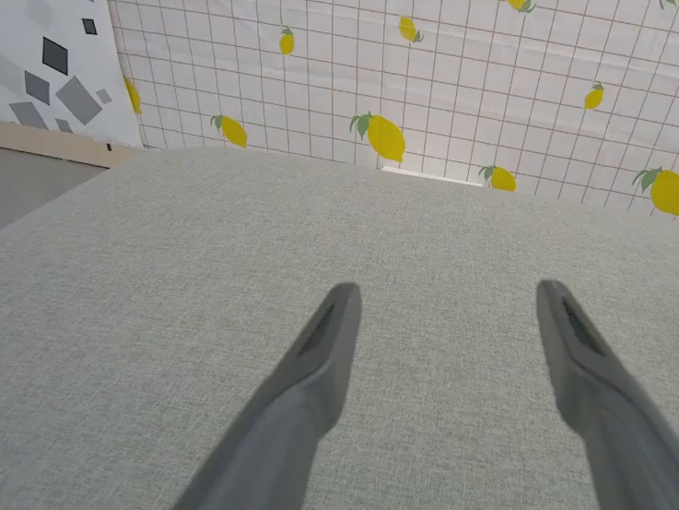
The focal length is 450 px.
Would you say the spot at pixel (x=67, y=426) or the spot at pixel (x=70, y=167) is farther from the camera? The spot at pixel (x=70, y=167).
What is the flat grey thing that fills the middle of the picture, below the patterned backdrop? It is a flat surface with a grey, fabric-like texture.
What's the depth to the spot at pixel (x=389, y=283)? About 27.8cm.
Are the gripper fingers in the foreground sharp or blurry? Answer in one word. Blurry
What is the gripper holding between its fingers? Nothing, it's empty
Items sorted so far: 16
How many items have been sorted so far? 16 items
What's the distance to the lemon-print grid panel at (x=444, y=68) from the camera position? About 82.0cm.
